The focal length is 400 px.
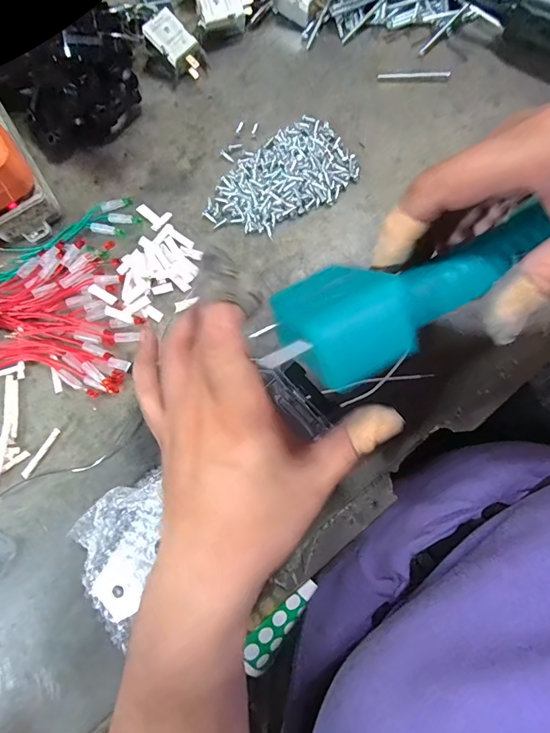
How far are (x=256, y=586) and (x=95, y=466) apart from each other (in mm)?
161

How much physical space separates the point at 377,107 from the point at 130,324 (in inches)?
11.01

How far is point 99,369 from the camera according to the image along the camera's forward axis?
0.966 ft

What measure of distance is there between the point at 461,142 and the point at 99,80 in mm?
308

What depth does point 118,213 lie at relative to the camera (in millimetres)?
326

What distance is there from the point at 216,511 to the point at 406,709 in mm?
116

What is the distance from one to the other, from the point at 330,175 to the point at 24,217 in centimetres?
24.2

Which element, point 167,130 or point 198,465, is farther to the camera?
point 167,130

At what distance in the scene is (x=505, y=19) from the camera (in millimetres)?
340

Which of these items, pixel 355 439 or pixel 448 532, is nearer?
pixel 355 439

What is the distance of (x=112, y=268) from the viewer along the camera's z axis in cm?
31.3

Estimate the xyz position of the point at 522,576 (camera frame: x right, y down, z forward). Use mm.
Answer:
(114, 97, 185)

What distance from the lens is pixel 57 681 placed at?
257 millimetres

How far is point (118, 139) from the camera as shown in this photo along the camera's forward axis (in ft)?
1.148

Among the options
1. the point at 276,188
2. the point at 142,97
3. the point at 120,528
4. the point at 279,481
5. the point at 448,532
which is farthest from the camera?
the point at 142,97

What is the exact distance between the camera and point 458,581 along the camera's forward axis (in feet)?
0.671

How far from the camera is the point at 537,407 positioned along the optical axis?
47.0cm

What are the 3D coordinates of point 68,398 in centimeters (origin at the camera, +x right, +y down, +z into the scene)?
(-15.4, 2.4, 29.7)

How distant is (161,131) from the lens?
350mm

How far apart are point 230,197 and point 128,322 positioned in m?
0.130

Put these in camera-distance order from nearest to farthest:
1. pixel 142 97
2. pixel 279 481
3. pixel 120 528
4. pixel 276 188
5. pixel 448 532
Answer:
pixel 279 481, pixel 120 528, pixel 448 532, pixel 276 188, pixel 142 97

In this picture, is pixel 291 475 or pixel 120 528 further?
pixel 120 528

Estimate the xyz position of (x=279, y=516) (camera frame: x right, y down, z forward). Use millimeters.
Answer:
(2, 70, 187)
